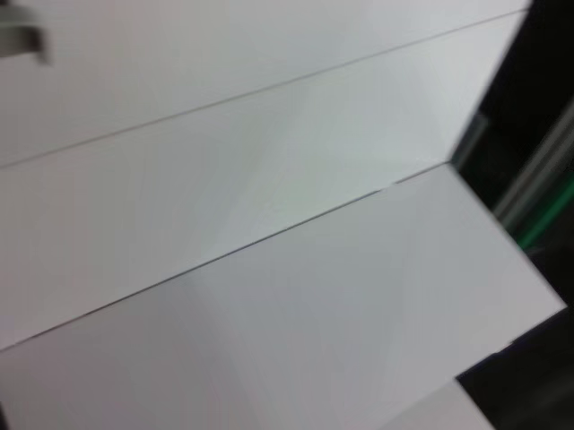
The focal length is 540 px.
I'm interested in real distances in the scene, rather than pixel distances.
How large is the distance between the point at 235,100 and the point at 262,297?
376 mm

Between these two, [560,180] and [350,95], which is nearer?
[350,95]

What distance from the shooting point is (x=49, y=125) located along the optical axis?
23.58 inches

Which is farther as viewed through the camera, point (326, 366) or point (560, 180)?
point (560, 180)

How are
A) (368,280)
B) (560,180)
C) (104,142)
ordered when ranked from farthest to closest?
(560,180)
(368,280)
(104,142)

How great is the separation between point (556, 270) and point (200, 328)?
8.956 feet

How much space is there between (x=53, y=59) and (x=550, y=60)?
8.295 ft

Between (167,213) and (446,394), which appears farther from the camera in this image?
(446,394)

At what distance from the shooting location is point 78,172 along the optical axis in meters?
0.670

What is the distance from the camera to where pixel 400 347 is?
0.956 meters

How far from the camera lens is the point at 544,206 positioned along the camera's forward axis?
263.3cm

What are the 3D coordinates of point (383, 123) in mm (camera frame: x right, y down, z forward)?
(181, -167, 966)

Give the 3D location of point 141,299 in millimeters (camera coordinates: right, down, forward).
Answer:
(-235, 138, 923)

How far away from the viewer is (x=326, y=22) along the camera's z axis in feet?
2.337

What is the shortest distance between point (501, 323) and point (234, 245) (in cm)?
52.2

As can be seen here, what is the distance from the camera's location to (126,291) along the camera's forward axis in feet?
2.983

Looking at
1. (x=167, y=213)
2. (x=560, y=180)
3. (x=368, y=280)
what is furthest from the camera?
(x=560, y=180)

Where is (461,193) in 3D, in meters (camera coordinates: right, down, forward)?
(0.392, -0.052, 1.193)

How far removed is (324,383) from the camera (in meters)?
0.895

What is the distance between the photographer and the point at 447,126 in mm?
1120

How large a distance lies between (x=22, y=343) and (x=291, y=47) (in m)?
0.614

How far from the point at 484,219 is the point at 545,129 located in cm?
175.2

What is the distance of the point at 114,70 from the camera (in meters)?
0.593
